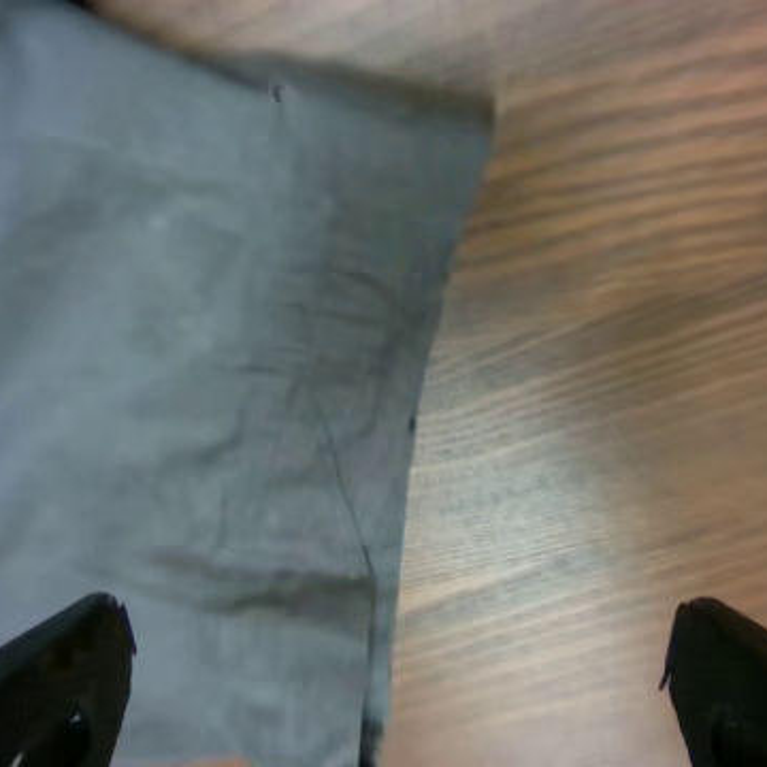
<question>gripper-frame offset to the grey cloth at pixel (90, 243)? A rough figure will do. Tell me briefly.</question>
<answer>Go 4 inches left, 1 inch up and 6 inches forward.</answer>
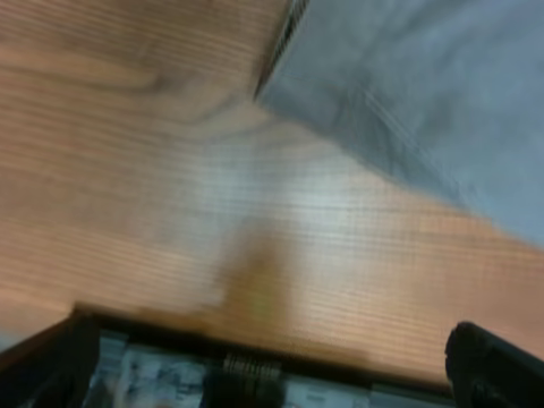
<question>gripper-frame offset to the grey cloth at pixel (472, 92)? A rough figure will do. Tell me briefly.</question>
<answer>Go 4 inches right, 2 inches up and 5 inches forward.</answer>
